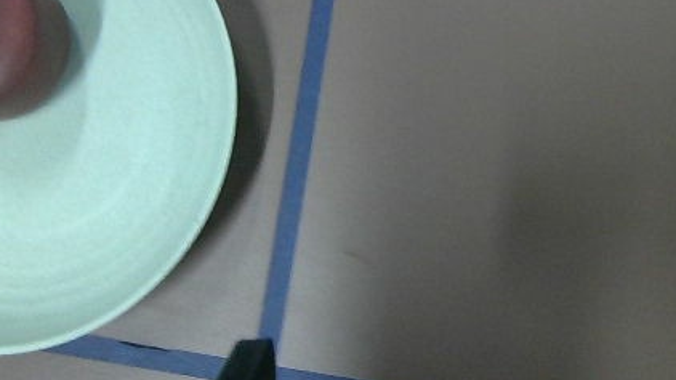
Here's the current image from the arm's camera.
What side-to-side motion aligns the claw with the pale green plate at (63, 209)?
Best guess: 17.8 centimetres to the left.
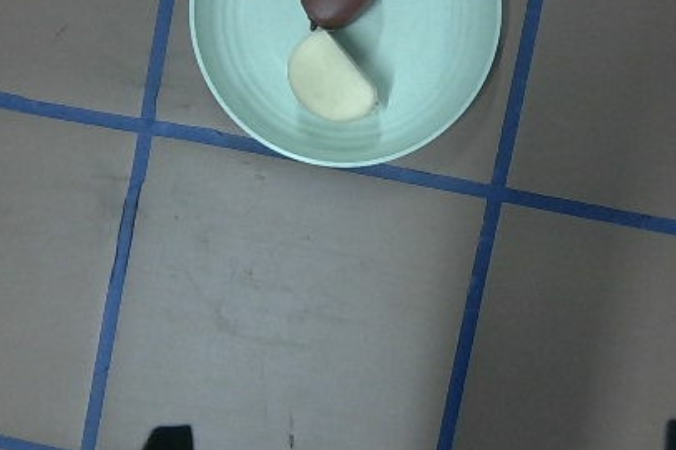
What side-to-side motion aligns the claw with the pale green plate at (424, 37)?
Best guess: 2.7 centimetres to the right.
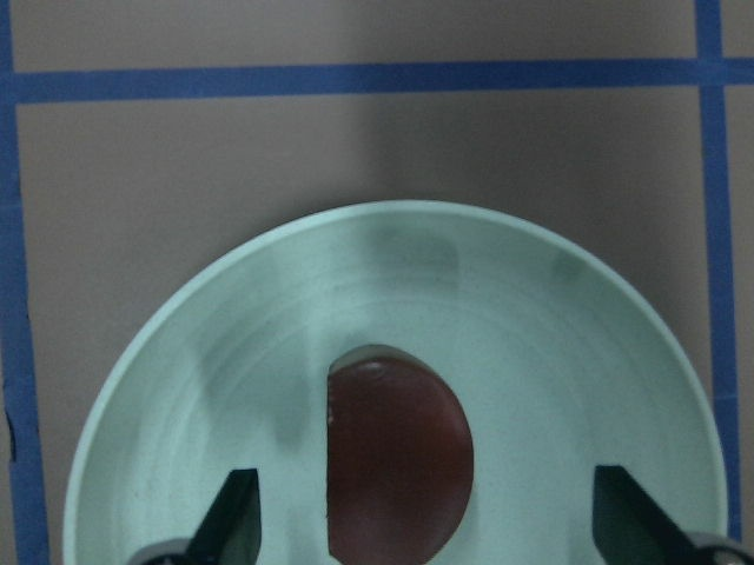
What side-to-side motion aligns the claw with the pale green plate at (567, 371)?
Best guess: 5.1 centimetres to the right.
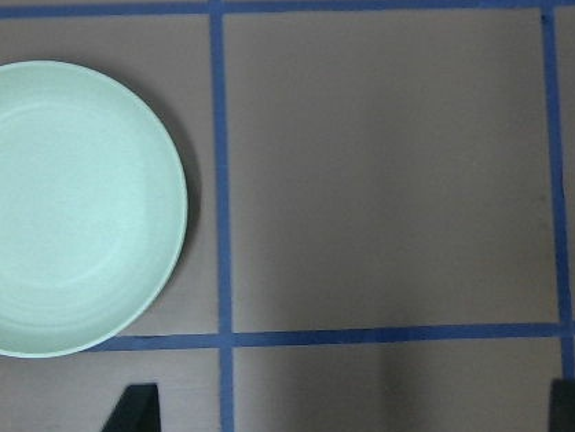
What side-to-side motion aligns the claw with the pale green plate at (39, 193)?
Best guess: 20.0 centimetres to the left.
